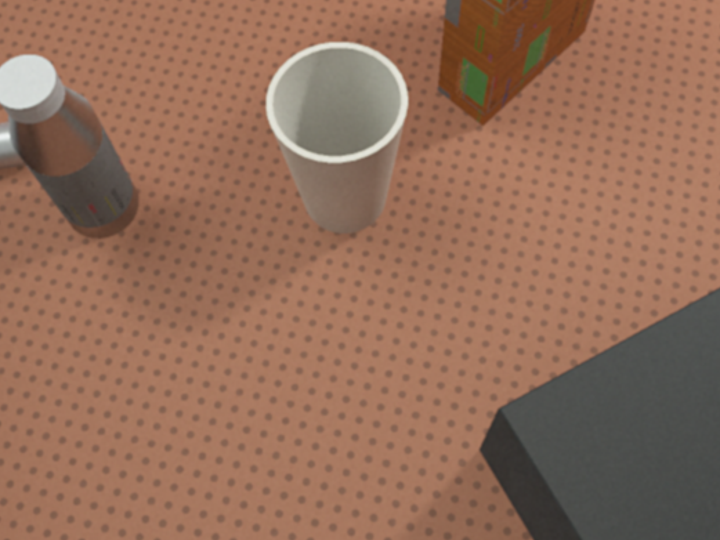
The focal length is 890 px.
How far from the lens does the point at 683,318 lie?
1.323 ft

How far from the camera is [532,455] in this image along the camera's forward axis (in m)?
0.381

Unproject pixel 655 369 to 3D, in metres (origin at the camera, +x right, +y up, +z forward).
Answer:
(0.129, -0.044, 0.394)

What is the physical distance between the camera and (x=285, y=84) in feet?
1.488

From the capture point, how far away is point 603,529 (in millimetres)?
368

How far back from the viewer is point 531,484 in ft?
1.308

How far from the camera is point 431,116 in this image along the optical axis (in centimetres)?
55.2

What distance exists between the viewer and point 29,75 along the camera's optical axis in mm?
419

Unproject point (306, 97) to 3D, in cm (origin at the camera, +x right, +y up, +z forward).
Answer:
(-2.9, 9.2, 47.5)

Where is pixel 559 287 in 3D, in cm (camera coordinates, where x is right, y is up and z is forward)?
(11.2, -1.0, 50.5)

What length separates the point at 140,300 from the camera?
508 millimetres

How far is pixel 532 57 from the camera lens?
1.737 feet

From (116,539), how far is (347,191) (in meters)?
0.216
